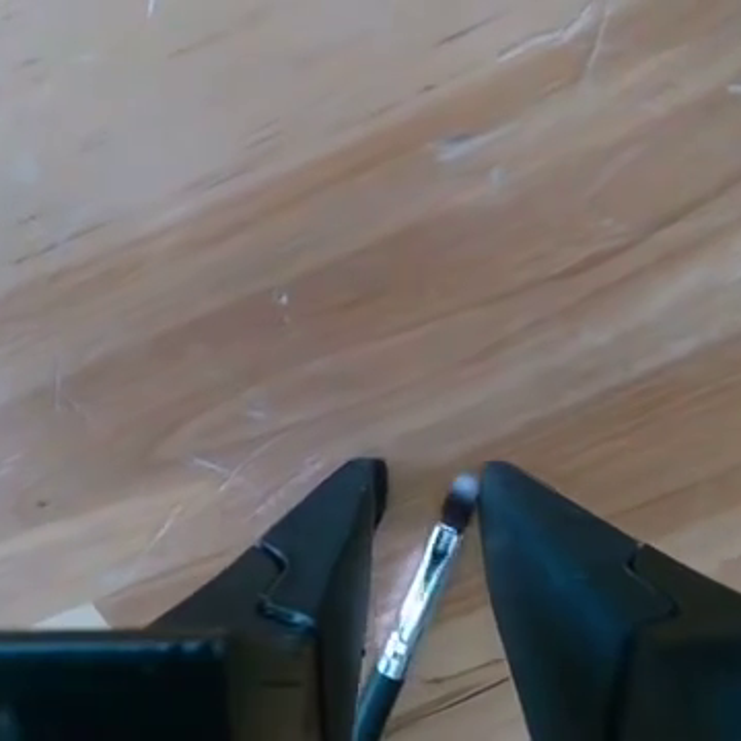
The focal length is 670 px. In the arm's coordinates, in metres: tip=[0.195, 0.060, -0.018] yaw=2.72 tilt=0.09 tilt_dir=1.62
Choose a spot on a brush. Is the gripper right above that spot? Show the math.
Brush: at (425, 587)
Where the gripper would land: (432, 471)
Gap right in the picture ≈ -0.001 m
Gap up in the picture ≈ -0.021 m
Picture right, in the arm's axes = (cos(yaw), sin(yaw)) = (cos(2.72), sin(2.72)) = (-0.912, 0.409)
Picture up, in the arm's axes = (-sin(yaw), cos(yaw)) = (-0.409, -0.912)
Move = gap right × picture right + gap up × picture up = -0.001 × (-0.912, 0.409) + (-0.021) × (-0.409, -0.912) = (0.010, 0.019) m
Target = tip + move = (0.195, 0.060) + (0.010, 0.019) = (0.205, 0.079) m
Distance to move = √(0.010² + 0.019²) = 0.021 m
Lined up (within 0.02 m)? 0.021 ≥ 0.02, so no
